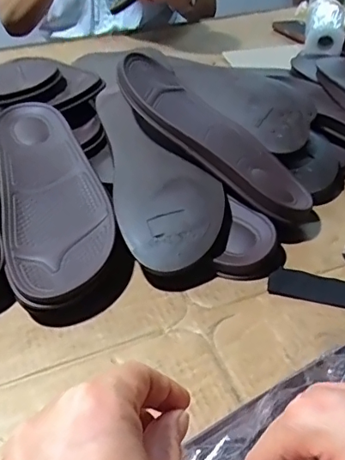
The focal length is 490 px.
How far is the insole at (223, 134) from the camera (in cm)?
51.9
